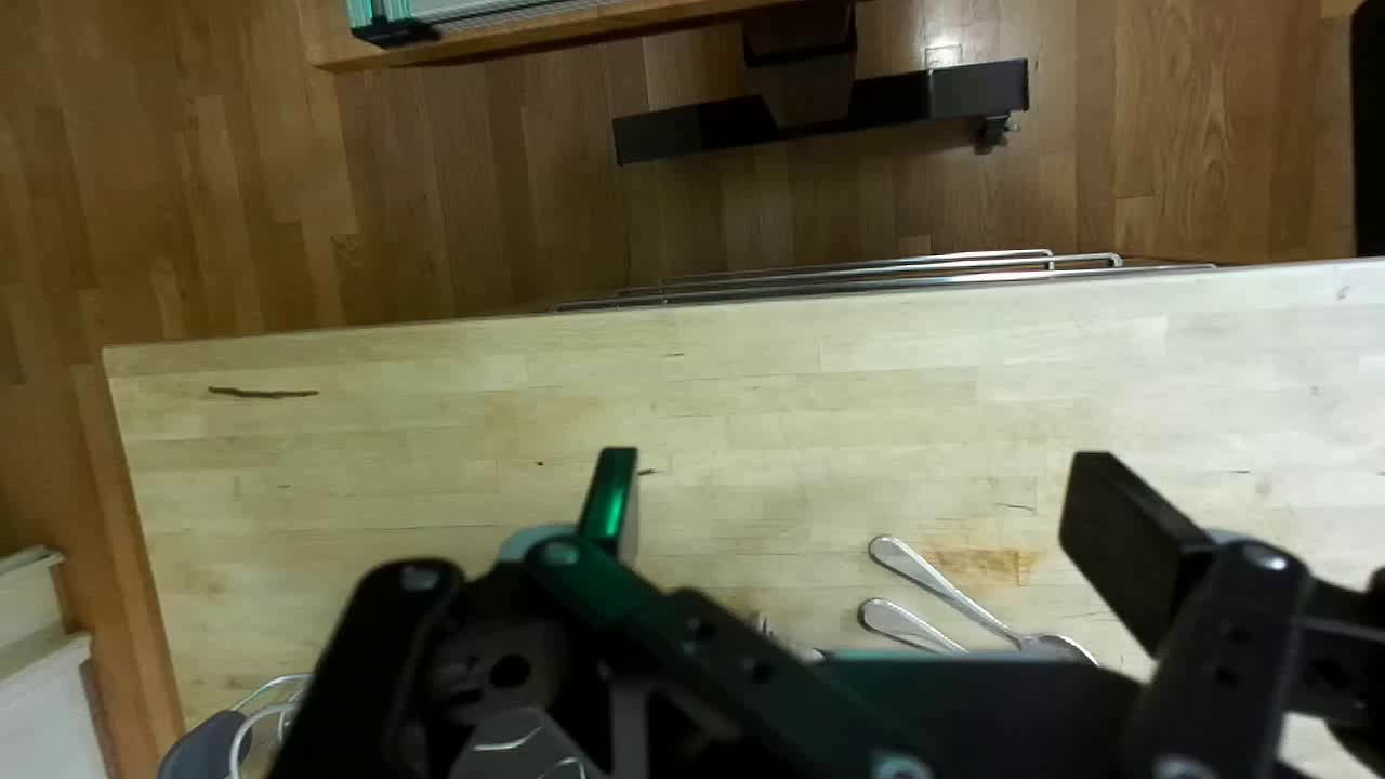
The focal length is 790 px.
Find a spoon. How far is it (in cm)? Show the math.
Location: (882, 615)
Edges: (859, 608), (964, 648)
Size in the image = sqrt((964 - 859)**2 + (648 - 608)**2) = 112 px
True size ~ 7.0 cm
Distance from the camera = focal length * true size / size in the image = 790 * 7.0 / 112 = 49.4 cm
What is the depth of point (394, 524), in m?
0.550
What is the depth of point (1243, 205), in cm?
119.6
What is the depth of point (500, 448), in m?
0.526
